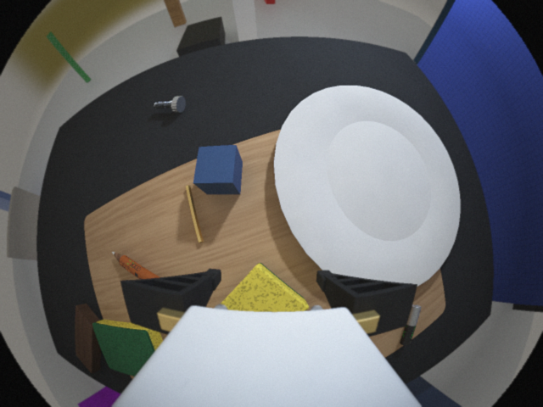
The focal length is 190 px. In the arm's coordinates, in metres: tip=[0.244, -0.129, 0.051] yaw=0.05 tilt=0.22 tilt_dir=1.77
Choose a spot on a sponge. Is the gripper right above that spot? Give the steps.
Sponge: at (127, 343)
Spot straight below the gripper: (270, 268)
Error right in the image ≈ -0.164 m
Error up in the image ≈ -0.109 m
Image right, in the arm's axes = (cos(yaw), sin(yaw)) = (cos(0.05), sin(0.05)) = (0.999, 0.050)
Image up, in the arm's axes = (-sin(yaw), cos(yaw)) = (-0.050, 0.999)
Move = error right × image right + error up × image up = -0.164 × (0.999, 0.050) + (-0.109) × (-0.050, 0.999) = (-0.158, -0.117) m
Target = tip + move = (0.244, -0.129) + (-0.158, -0.117) = (0.086, -0.246) m
Length of the move = √((-0.158)² + (-0.117)²) = 0.197 m
Lined up (within 0.02 m)? 0.197 ≥ 0.02, so no
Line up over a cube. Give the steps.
Cube: at (219, 170)
Spot straight below the gripper: (270, 268)
Error right in the image ≈ -0.045 m
Error up in the image ≈ 0.085 m
Image right, in the arm's axes = (cos(yaw), sin(yaw)) = (cos(0.05), sin(0.05)) = (0.999, 0.050)
Image up, in the arm's axes = (-sin(yaw), cos(yaw)) = (-0.050, 0.999)
Move = error right × image right + error up × image up = -0.045 × (0.999, 0.050) + 0.085 × (-0.050, 0.999) = (-0.049, 0.083) m
Target = tip + move = (0.244, -0.129) + (-0.049, 0.083) = (0.195, -0.046) m
Length of the move = √((-0.049)² + 0.083²) = 0.096 m
Lined up before the move (within 0.02 m)? 0.096 ≥ 0.02, so no
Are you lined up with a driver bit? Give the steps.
Driver bit: at (193, 214)
Spot straight below the gripper: (270, 268)
Error right in the image ≈ -0.080 m
Error up in the image ≈ 0.051 m
Image right, in the arm's axes = (cos(yaw), sin(yaw)) = (cos(0.05), sin(0.05)) = (0.999, 0.050)
Image up, in the arm's axes = (-sin(yaw), cos(yaw)) = (-0.050, 0.999)
Move = error right × image right + error up × image up = -0.080 × (0.999, 0.050) + 0.051 × (-0.050, 0.999) = (-0.082, 0.047) m
Target = tip + move = (0.244, -0.129) + (-0.082, 0.047) = (0.162, -0.082) m
Length of the move = √((-0.082)² + 0.047²) = 0.095 m
Lined up (within 0.02 m)? 0.095 ≥ 0.02, so no
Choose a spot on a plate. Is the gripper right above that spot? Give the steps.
Plate: at (366, 186)
Spot straight below the gripper: (270, 268)
Error right in the image ≈ 0.104 m
Error up in the image ≈ 0.084 m
Image right, in the arm's axes = (cos(yaw), sin(yaw)) = (cos(0.05), sin(0.05)) = (0.999, 0.050)
Image up, in the arm's axes = (-sin(yaw), cos(yaw)) = (-0.050, 0.999)
Move = error right × image right + error up × image up = 0.104 × (0.999, 0.050) + 0.084 × (-0.050, 0.999) = (0.100, 0.089) m
Target = tip + move = (0.244, -0.129) + (0.100, 0.089) = (0.344, -0.040) m
Length of the move = √(0.100² + 0.089²) = 0.134 m
Lined up (within 0.02 m)? 0.134 ≥ 0.02, so no
